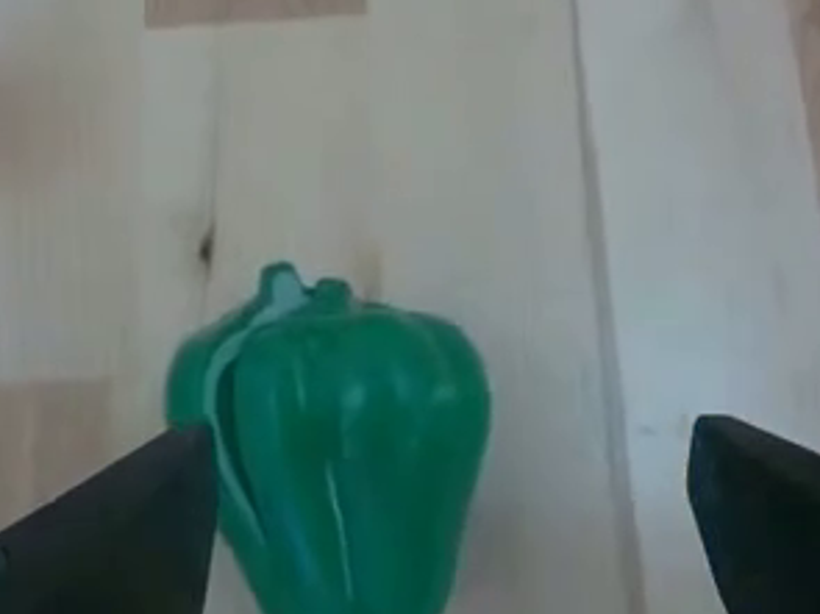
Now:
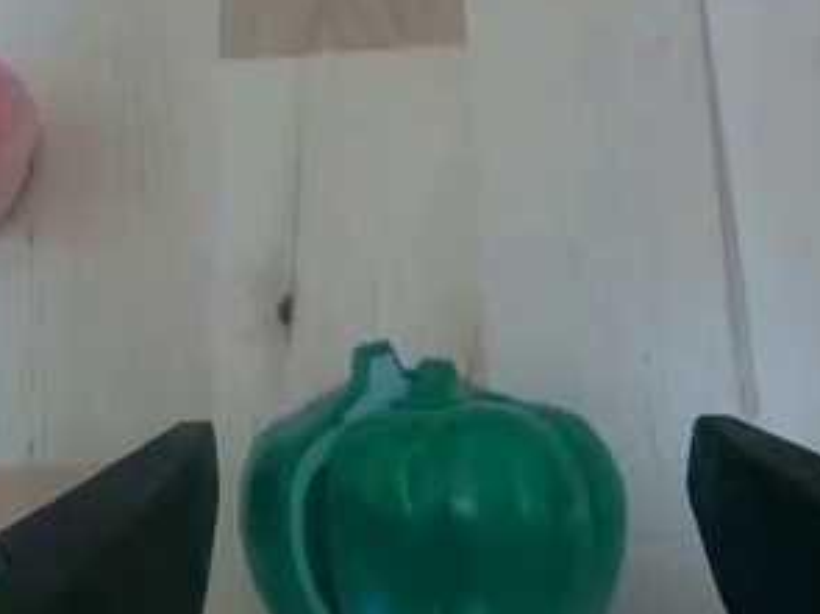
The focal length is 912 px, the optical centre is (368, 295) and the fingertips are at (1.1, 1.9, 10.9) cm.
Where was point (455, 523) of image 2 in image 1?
[344, 407]
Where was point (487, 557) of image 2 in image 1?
[371, 434]
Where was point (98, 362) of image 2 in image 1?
[39, 294]
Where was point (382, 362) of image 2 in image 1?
[284, 278]
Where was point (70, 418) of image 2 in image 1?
[16, 344]
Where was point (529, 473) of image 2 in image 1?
[407, 367]
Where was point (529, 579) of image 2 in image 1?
[406, 452]
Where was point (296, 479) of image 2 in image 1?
[208, 373]
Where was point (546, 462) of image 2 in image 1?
[422, 358]
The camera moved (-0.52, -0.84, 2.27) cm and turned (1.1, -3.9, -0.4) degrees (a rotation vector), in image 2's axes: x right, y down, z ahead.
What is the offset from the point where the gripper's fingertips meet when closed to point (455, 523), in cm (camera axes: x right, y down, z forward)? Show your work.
Match in image 1: (344, 407)
Lens distortion: small
Without the rotation = (344, 407) rotated by (-1.1, 3.9, 0.4) degrees = (405, 425)
Shift in y = 425 − 523 = -98 px
Pixels from centre = 425 − 295 = 130 px
Depth = (focal length × move down − pixels from centre × move ahead) / shift = (912 × (-0.84) − 130 × 2.27) / (-98) = (-766.08 − 295.1) / (-98) = -1061.18 / (-98) = 10.8 cm
Right of the camera = (x − centre x) × depth / focal length = (455 − 368) × 10.8 / 912 = 1.0 cm
Down from the camera = (y − centre y) × depth / focal length = (523 − 295) × 10.8 / 912 = 2.7 cm
Offset = (right, down, depth) − fingertips = (1.0, 2.7, 10.8) − (1.1, 1.9, 10.9) = (-0.1, 0.8, -0.1) cm
Between the fingers? yes
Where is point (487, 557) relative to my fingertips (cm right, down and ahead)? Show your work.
Match in image 1: (371, 434)
Lens distortion: small
Without the rotation = (371, 434) rotated by (-1.1, 3.9, 0.4) degrees = (432, 453)
Shift in y = 453 − 557 = -104 px
Pixels from centre = 453 − 295 = 158 px
Depth = (focal length × move down − pixels from centre × move ahead) / shift = (912 × (-0.84) − 158 × 2.27) / (-104) = (-766.08 − 358.66) / (-104) = -1124.74 / (-104) = 10.8 cm
Right of the camera = (x − centre x) × depth / focal length = (487 − 368) × 10.8 / 912 = 1.4 cm
Down from the camera = (y − centre y) × depth / focal length = (557 − 295) × 10.8 / 912 = 3.1 cm
Offset = (right, down, depth) − fingertips = (1.4, 3.1, 10.8) − (1.1, 1.9, 10.9) = (0.3, 1.2, -0.1) cm
Between the fingers? maybe
